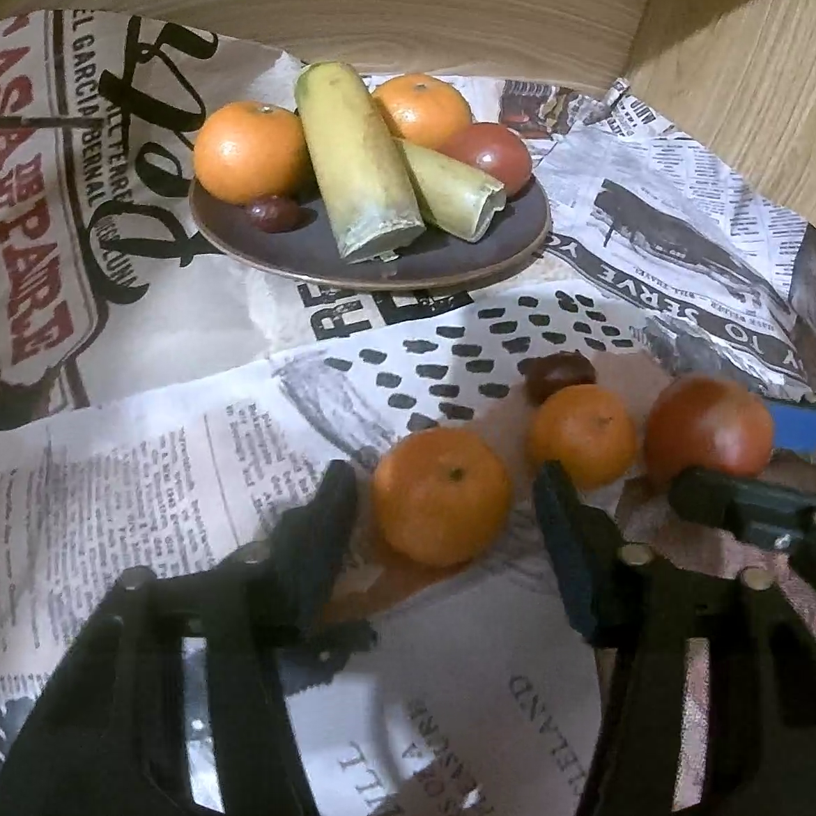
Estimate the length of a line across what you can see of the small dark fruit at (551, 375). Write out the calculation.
Physical size: about 2.6 cm
Edge pixels: (525, 386), (589, 360)
Apparent size = sqrt((589 - 525)^2 + (386 - 360)^2) = 69 px
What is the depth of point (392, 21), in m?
0.274
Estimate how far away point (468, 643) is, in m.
0.098
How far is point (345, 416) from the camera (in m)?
0.143
